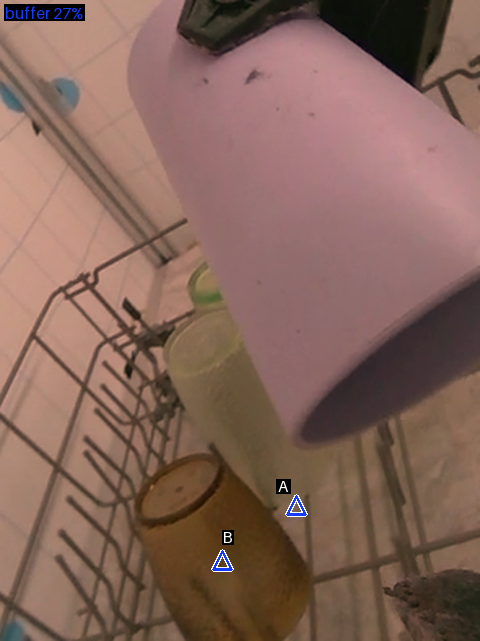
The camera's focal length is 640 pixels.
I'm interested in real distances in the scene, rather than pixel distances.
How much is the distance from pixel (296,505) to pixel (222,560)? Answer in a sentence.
The distance from pixel (296,505) to pixel (222,560) is 0.170 meters.
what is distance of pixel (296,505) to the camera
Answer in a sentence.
The estimated depth of pixel (296,505) from the camera is 0.460 meters.
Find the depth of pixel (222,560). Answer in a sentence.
In this image, the depth of pixel (222,560) is roughly 0.299 meters.
